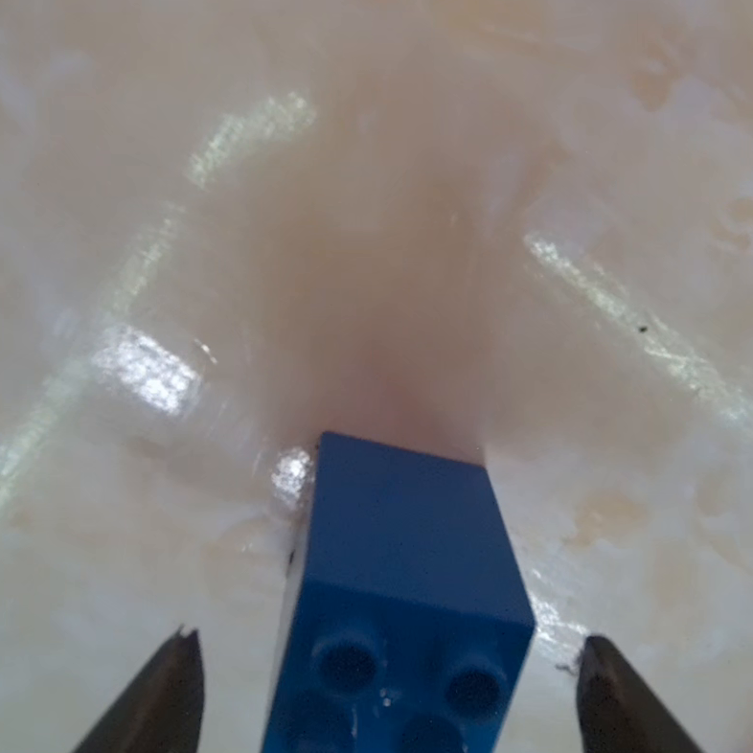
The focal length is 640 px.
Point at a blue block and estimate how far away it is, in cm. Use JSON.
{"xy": [412, 625], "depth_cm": 8.0}
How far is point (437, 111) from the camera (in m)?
0.103
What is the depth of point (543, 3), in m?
0.099
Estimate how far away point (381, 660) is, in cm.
7.8
